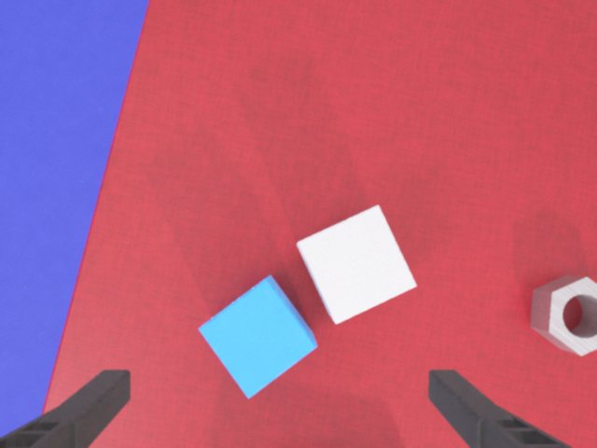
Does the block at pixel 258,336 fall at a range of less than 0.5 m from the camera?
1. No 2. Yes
2.
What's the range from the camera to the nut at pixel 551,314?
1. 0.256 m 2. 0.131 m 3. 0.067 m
1.
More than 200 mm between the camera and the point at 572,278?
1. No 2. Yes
2.
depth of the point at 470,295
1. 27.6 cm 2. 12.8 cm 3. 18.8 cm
1.
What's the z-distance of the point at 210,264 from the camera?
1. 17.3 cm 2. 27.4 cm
2.
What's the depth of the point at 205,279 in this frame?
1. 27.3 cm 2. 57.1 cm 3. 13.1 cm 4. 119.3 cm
1.
